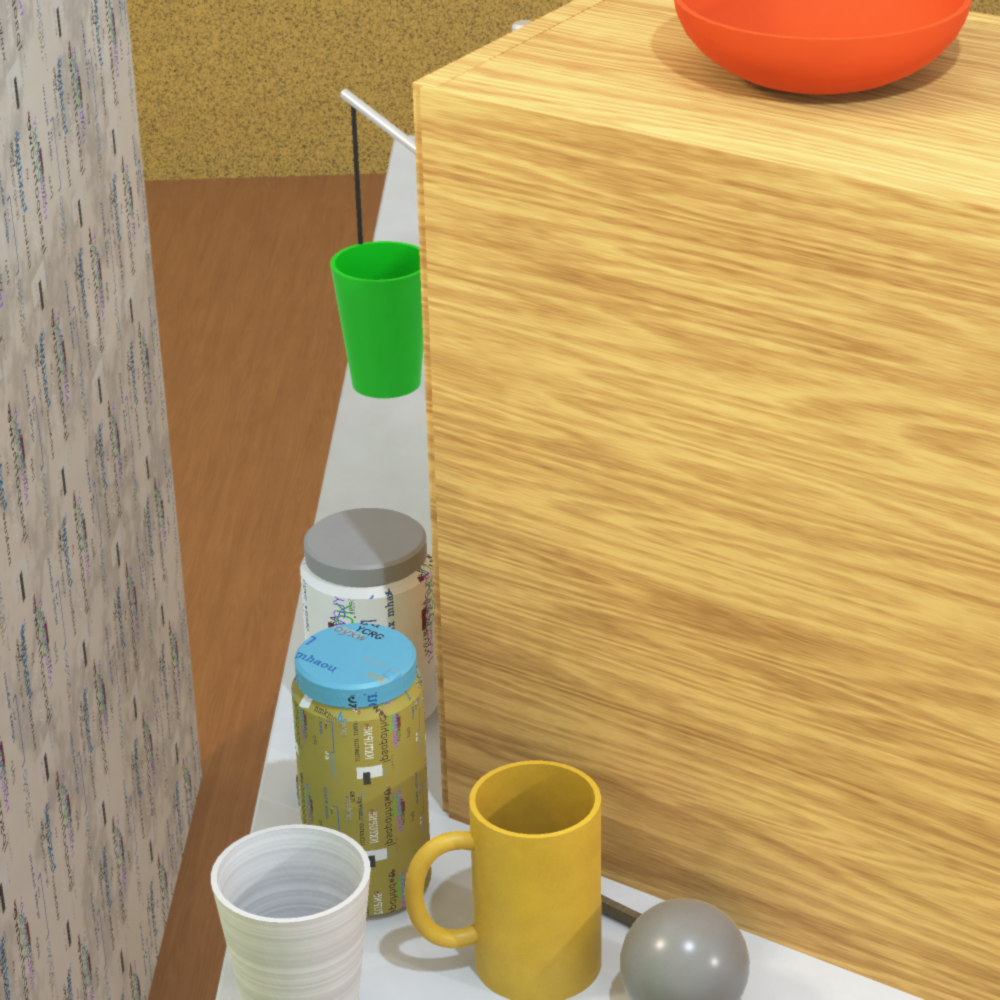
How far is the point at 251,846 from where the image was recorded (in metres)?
1.292

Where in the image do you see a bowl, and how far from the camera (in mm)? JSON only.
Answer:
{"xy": [822, 55], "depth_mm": 1180}

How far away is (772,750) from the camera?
1.305 metres

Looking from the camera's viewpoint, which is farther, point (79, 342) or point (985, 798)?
point (79, 342)

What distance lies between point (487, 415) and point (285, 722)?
32.6cm

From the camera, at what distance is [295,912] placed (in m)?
1.315

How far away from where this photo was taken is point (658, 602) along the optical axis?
51.42 inches

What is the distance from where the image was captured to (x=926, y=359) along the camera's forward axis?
1.152m

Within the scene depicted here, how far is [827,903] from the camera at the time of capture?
1.328 metres

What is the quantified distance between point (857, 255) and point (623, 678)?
29.9 centimetres

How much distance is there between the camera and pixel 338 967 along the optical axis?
4.134 ft

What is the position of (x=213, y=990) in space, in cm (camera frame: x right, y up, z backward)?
(-28.5, -48.9, -251.1)

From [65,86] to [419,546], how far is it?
0.802 meters

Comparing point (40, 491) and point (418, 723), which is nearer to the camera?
point (418, 723)

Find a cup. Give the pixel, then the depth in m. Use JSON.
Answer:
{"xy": [381, 316], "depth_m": 1.714}

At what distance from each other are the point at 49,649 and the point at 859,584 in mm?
1003

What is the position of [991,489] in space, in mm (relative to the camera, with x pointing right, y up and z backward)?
(227, 5, -1162)

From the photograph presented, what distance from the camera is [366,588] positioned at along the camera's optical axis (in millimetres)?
1487

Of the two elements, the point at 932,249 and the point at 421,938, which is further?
the point at 421,938
